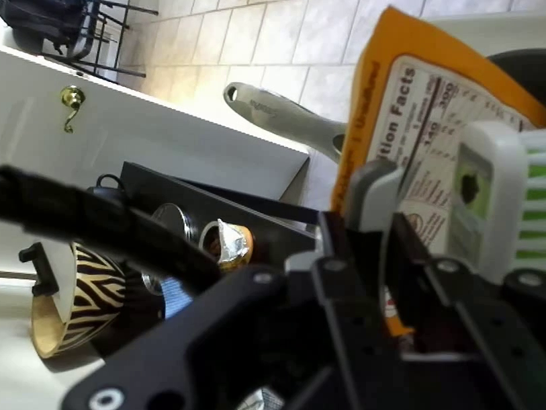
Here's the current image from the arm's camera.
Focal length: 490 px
When the spot at pixel (147, 102) and the spot at pixel (9, 64) are compared by distance to the camera, the closer is the spot at pixel (9, 64).
When the spot at pixel (301, 149) and the spot at pixel (82, 11) are compared by distance to the camera, the closer is the spot at pixel (301, 149).
When the spot at pixel (85, 271) and the spot at pixel (424, 9) are compared by distance to the camera, the closer is the spot at pixel (85, 271).
